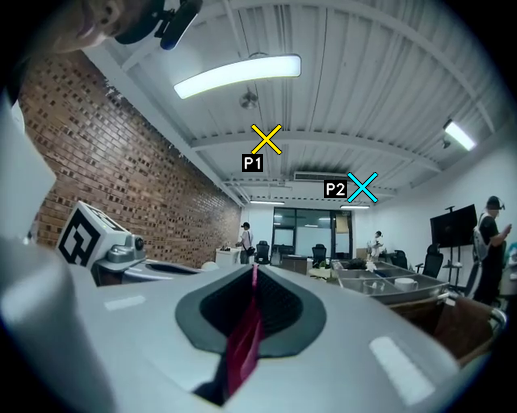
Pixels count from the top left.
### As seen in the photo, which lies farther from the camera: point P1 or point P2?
point P2

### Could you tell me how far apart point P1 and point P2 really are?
3.18 m

